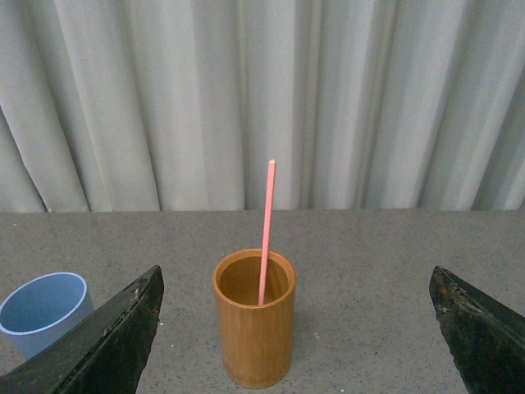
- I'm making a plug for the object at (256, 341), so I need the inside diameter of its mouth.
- 7.5 cm
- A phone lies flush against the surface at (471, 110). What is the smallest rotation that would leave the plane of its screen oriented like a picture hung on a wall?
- 1°
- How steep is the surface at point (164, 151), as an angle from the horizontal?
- 85°
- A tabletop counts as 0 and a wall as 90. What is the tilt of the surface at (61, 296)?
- 85°
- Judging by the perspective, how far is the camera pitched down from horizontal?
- 30°
